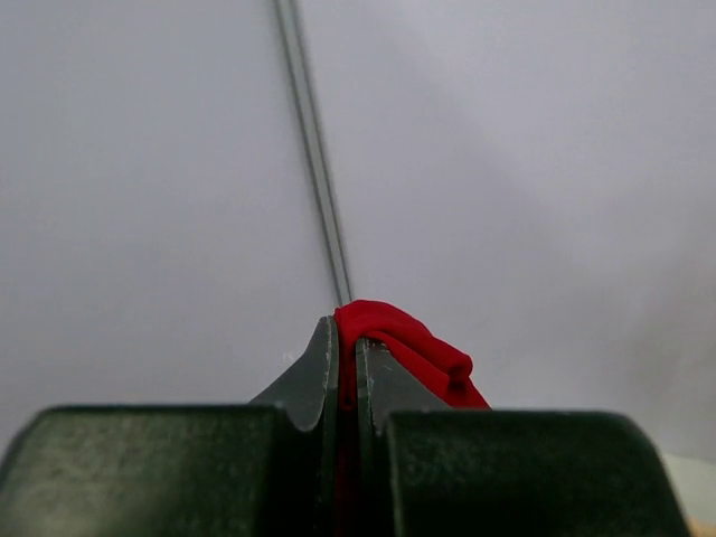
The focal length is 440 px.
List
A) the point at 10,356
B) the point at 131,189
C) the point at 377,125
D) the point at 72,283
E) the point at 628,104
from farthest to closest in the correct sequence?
the point at 377,125 > the point at 628,104 > the point at 131,189 > the point at 72,283 > the point at 10,356

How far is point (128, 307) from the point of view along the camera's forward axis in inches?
16.54

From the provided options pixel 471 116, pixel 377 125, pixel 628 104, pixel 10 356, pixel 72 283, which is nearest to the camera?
pixel 10 356

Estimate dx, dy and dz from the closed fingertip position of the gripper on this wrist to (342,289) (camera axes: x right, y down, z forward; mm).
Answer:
(-29, 11, 640)

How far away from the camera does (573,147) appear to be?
1.765 ft

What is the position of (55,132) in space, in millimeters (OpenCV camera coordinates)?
(-248, -114, 351)

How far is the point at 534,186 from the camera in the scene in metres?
0.58

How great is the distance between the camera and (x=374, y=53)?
58.0 cm

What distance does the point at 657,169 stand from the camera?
1.681 feet

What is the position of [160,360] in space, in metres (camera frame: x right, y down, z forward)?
(-0.209, 0.093, 0.455)

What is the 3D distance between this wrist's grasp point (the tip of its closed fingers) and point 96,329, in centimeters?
34.4

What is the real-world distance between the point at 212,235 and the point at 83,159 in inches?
6.26

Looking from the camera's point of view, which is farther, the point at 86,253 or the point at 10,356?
the point at 86,253

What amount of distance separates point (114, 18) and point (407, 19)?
0.33 m

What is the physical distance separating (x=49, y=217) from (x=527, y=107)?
523mm

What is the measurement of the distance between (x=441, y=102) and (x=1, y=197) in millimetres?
485

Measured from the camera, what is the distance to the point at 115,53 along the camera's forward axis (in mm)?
390

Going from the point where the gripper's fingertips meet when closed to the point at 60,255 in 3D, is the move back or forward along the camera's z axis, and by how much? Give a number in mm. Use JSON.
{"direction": "forward", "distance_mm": 217}

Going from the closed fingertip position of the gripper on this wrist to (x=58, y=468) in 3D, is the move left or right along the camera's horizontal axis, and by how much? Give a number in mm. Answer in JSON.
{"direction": "left", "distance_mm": 20}

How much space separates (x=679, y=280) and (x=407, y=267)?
37.5 cm

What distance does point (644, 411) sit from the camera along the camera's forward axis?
0.68 m

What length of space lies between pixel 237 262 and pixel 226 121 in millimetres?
170

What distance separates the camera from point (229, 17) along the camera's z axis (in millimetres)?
509

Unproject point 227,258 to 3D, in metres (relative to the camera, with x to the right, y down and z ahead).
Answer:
(-0.162, -0.017, 0.535)

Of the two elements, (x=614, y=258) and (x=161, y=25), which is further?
(x=614, y=258)

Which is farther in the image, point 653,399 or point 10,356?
point 653,399

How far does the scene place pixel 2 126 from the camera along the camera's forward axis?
0.32m
